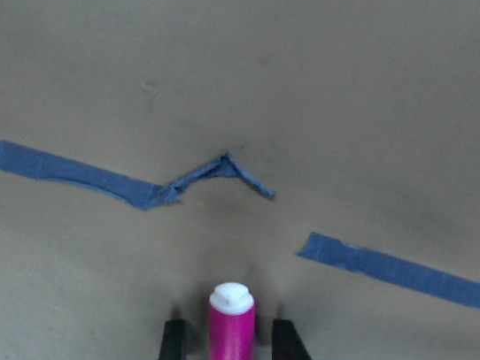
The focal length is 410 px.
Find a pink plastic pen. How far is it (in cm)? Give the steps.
Pixel: (230, 308)
Edges: (210, 346), (252, 346)
Size in the image = 252 - 210 = 42 px
True size ≈ 1.5 cm
Distance = focal length · true size / size in the image = 410 · 1.5 / 42 = 14.6 cm
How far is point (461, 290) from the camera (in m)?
0.154
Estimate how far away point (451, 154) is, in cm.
14.1
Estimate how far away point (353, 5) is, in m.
0.128
